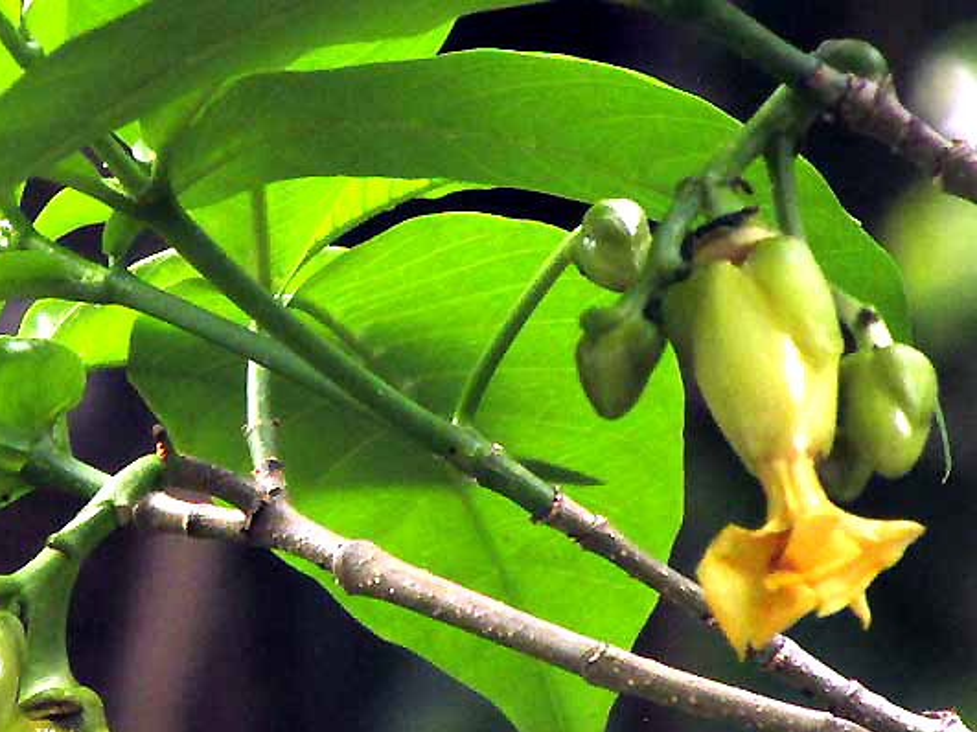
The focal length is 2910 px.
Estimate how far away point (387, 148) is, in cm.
30.6
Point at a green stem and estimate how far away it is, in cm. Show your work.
Location: (348, 368)
Opposite edges: (146, 214), (547, 512)
Apparent span = sqrt((547 - 146)**2 + (512 - 214)**2) = 500 px
Real span ~ 5.5 cm
Distance from the camera = focal length * real span / apparent span = 2910 * 5.5 / 500 = 32.0 cm
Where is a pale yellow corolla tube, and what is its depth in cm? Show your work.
Location: (775, 436)
Opposite edges: (742, 230), (804, 613)
Apparent span = sqrt((804 - 742)**2 + (613 - 230)**2) = 388 px
Real span ~ 3.6 cm
Distance from the camera = focal length * real span / apparent span = 2910 * 3.6 / 388 = 27.0 cm
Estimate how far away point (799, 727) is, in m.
0.318
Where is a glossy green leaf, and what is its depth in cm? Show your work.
Location: (497, 138)
Opposite edges: (216, 105), (889, 260)
Apparent span = sqrt((889 - 216)**2 + (260 - 105)**2) = 691 px
Real span ~ 7.3 cm
Distance from the camera = focal length * real span / apparent span = 2910 * 7.3 / 691 = 30.7 cm
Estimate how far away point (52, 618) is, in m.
0.343
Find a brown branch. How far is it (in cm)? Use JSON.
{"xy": [501, 615], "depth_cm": 32.0}
